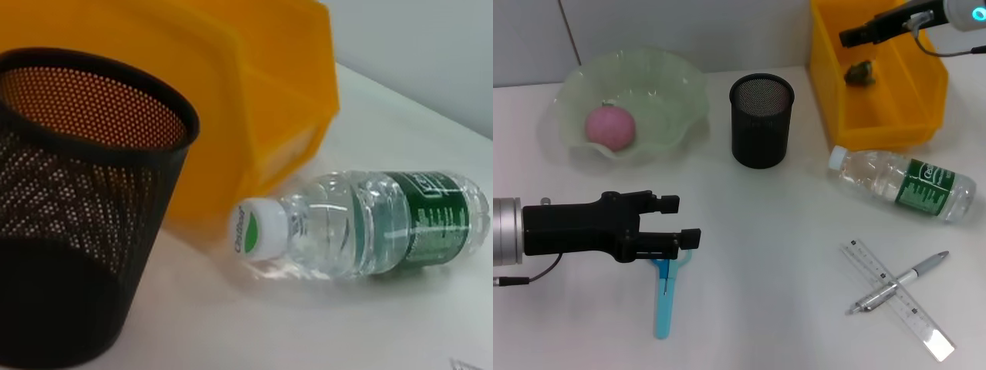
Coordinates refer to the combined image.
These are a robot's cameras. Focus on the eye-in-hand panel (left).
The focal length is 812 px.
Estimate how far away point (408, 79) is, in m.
0.849
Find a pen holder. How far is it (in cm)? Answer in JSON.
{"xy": [58, 204], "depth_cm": 29.7}
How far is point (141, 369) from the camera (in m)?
0.344
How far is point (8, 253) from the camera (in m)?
0.304
